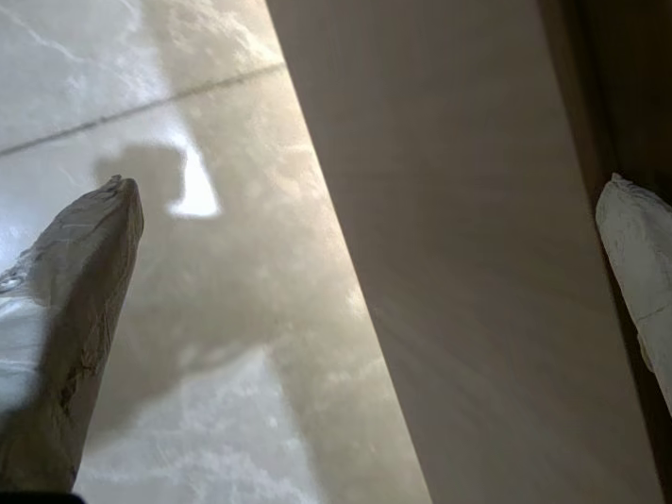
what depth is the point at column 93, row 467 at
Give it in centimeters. Roughly 58.8 centimeters.
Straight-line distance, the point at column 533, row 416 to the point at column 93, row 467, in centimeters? The distance is about 52.7 centimeters.
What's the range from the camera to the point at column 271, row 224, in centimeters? It's about 59.6 centimeters away.
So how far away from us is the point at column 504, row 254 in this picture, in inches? Approximately 6.4 inches.
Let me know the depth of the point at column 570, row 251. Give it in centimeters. That's 13.1 centimeters.
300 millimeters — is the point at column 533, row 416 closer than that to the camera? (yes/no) Yes
